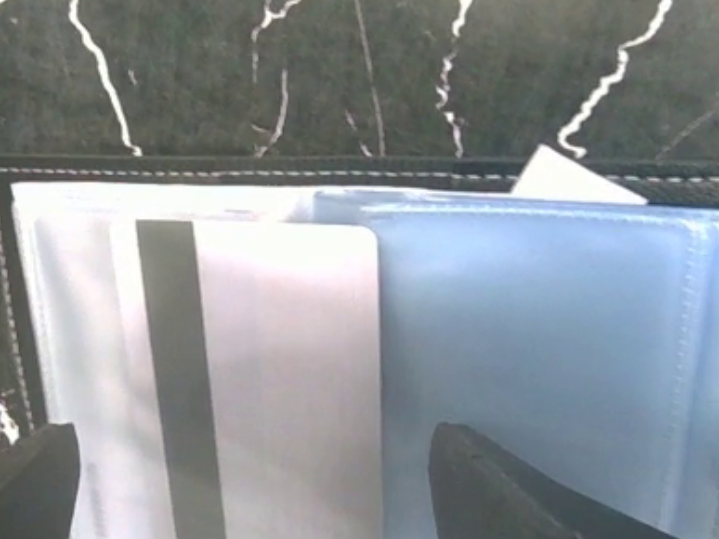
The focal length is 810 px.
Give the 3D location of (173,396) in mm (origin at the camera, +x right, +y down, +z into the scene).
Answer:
(-39, 27, 166)

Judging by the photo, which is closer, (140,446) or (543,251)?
(543,251)

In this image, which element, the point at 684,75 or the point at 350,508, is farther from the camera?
the point at 350,508

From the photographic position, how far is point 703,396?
0.142 meters

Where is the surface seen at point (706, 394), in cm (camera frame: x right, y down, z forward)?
(5.8, 2.1, 14.2)

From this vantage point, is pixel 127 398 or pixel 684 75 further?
pixel 127 398

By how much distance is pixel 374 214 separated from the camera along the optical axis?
0.146m

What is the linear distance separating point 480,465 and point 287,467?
58 mm

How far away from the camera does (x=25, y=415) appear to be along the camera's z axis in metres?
0.188

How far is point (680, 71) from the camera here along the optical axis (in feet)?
0.432

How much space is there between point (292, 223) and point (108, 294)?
0.045 m

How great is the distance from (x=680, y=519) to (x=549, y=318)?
45mm

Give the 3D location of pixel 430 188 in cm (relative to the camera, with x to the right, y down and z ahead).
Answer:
(1.2, -1.4, 14.7)

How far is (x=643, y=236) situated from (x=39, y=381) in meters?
0.130

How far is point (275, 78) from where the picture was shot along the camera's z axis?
149 millimetres

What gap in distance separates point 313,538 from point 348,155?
8.1cm

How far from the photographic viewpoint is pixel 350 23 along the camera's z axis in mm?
143

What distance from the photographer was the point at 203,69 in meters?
0.152

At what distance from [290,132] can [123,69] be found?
0.119 feet

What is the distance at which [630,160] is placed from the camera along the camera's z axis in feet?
0.449

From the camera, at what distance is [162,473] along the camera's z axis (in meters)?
0.174
